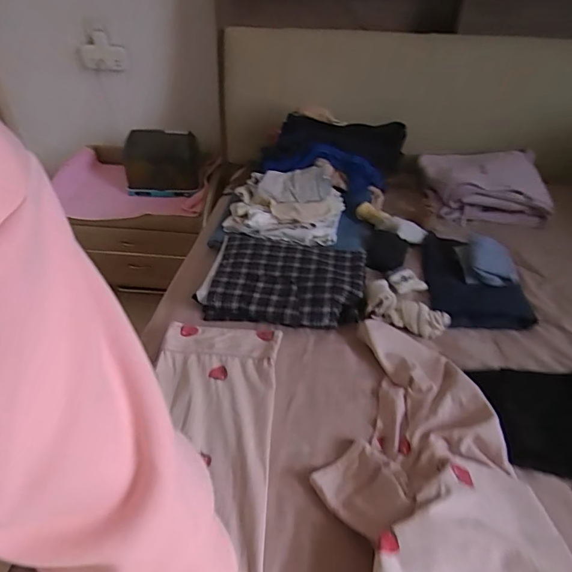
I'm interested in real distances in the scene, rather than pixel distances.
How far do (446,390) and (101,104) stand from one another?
1729mm

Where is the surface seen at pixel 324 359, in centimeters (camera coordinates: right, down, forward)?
(6.4, 12.3, 70.6)

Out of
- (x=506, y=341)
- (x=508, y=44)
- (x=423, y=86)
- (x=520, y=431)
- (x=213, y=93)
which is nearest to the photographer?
(x=520, y=431)

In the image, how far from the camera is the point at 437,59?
1148 mm

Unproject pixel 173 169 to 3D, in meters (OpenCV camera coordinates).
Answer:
(-0.399, -0.414, 1.505)

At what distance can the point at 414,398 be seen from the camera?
2.059 ft

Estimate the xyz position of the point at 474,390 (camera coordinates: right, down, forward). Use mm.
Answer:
(270, 150, 607)

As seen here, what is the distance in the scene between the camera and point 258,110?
139.9 cm

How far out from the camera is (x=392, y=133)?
1.08 metres

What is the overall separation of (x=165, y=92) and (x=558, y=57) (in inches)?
50.01

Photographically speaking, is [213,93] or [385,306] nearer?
[385,306]

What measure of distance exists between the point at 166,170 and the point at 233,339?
1.01 meters

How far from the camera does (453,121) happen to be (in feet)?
4.36

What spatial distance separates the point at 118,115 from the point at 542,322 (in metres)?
1.70

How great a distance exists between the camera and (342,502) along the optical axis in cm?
51.0

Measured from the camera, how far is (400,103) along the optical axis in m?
1.38

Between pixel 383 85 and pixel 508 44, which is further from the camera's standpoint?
pixel 383 85

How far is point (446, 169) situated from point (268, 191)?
0.49 metres

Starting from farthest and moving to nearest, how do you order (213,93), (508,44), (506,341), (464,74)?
(213,93)
(464,74)
(508,44)
(506,341)

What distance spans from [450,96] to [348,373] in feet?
3.23

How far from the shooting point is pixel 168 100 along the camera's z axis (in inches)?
63.91

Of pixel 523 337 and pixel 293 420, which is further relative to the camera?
pixel 523 337

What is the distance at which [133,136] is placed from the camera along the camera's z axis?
1.49 m
